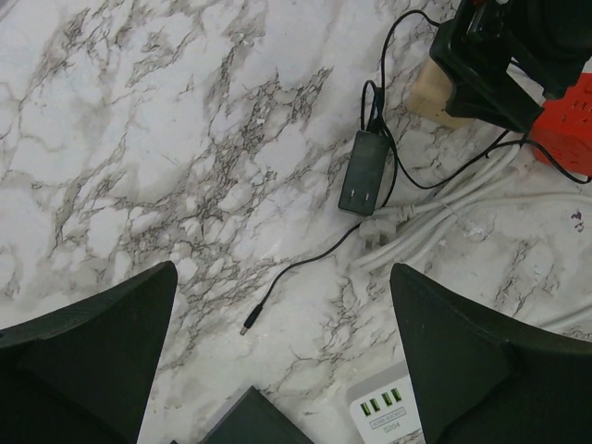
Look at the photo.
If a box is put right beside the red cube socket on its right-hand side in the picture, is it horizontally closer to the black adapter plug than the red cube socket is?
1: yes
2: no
2
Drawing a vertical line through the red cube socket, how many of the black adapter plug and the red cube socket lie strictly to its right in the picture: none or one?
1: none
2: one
1
